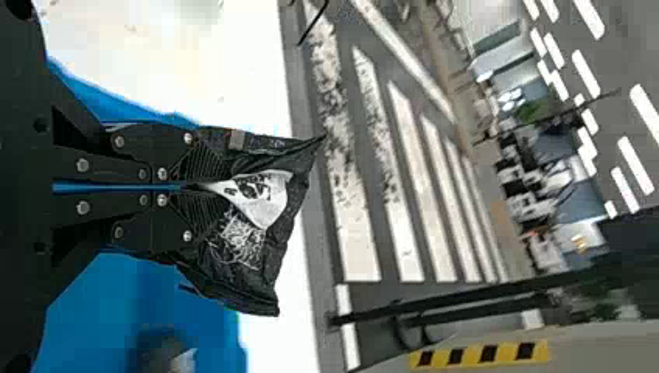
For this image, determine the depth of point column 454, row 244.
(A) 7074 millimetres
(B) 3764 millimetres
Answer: (B)
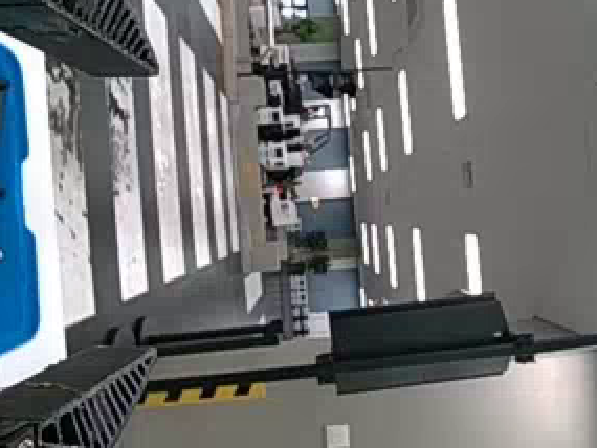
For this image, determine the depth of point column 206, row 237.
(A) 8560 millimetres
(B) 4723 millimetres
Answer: (B)
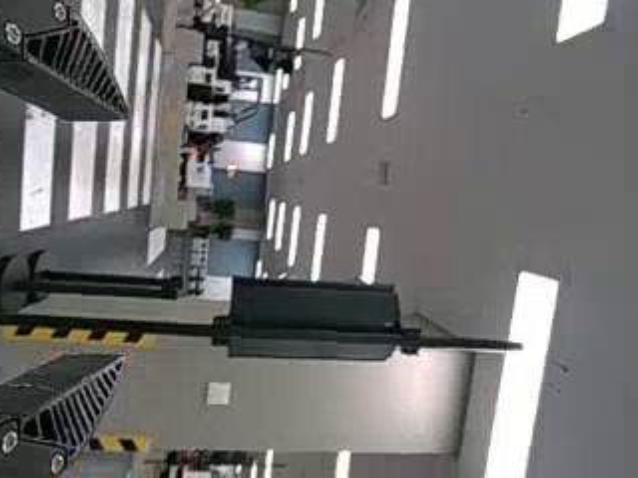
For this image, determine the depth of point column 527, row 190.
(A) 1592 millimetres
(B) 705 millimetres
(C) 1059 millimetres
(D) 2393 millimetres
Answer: (D)
